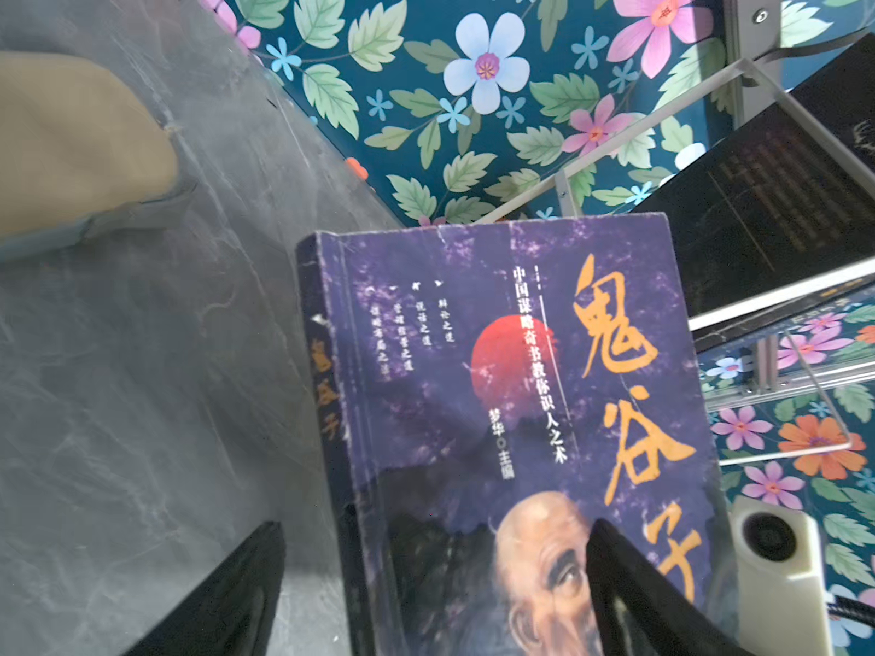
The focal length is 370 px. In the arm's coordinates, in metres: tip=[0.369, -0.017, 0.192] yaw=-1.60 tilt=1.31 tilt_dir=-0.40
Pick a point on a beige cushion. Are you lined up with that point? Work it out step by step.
Beige cushion: pixel (53, 148)
Where the gripper would land if lowered straight down: (139, 589)
Error right in the image ~ -0.119 m
Error up in the image ~ 0.148 m
Image right, in the arm's axes = (cos(yaw), sin(yaw)) = (cos(-1.60), sin(-1.60)) = (-0.029, -1.000)
Image up, in the arm's axes = (-sin(yaw), cos(yaw)) = (1.000, -0.029)
Move = error right * image right + error up * image up = -0.119 * (-0.029, -1.000) + 0.148 * (1.000, -0.029) = (0.151, 0.115) m
Target = tip + move = (0.369, -0.017) + (0.151, 0.115) = (0.520, 0.098) m
Length of the move = sqrt(0.151**2 + 0.115**2) = 0.190 m
Lined up (within 0.02 m)? 0.190 >= 0.02, so no
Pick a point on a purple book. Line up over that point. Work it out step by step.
Purple book: pixel (509, 399)
Where the gripper would land if lowered straight down: (139, 589)
Error right in the image ~ 0.023 m
Error up in the image ~ 0.044 m
Image right, in the arm's axes = (cos(yaw), sin(yaw)) = (cos(-1.60), sin(-1.60)) = (-0.029, -1.000)
Image up, in the arm's axes = (-sin(yaw), cos(yaw)) = (1.000, -0.029)
Move = error right * image right + error up * image up = 0.023 * (-0.029, -1.000) + 0.044 * (1.000, -0.029) = (0.043, -0.024) m
Target = tip + move = (0.369, -0.017) + (0.043, -0.024) = (0.412, -0.041) m
Length of the move = sqrt(0.043**2 + (-0.024)**2) = 0.049 m
Lined up to begin with (within 0.02 m)? 0.049 >= 0.02, so no
